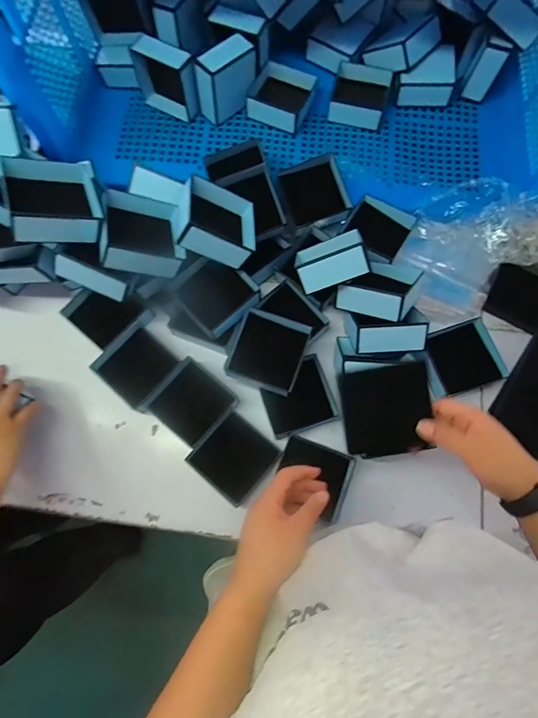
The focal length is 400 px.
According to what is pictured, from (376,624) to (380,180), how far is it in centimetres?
68.5

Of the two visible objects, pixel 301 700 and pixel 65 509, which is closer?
pixel 301 700

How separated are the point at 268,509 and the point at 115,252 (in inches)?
14.04

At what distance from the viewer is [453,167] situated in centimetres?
71.4

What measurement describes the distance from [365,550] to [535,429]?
1.704 ft

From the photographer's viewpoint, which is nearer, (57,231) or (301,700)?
(301,700)

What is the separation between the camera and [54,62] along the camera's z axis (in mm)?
629

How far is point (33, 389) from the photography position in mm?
611

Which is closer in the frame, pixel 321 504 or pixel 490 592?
pixel 490 592

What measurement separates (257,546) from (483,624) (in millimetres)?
202

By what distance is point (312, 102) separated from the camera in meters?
0.728

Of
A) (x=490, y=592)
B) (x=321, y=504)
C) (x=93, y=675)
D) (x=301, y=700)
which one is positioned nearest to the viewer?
(x=301, y=700)

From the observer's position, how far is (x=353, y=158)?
2.347ft

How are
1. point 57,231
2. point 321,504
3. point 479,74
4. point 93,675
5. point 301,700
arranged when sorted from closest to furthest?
point 301,700 → point 321,504 → point 57,231 → point 479,74 → point 93,675

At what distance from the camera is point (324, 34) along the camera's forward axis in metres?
0.743

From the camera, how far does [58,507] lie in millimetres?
580

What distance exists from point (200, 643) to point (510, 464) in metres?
0.323

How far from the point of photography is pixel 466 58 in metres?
0.705

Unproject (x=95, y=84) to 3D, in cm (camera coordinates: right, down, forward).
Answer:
(-32.4, -51.0, 74.0)

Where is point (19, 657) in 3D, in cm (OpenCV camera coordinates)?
(-78.3, 93.5, 124.7)

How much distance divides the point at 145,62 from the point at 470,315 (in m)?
0.702

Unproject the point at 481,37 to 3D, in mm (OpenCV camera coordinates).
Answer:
(357, -539, 667)

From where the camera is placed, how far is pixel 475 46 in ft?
2.233
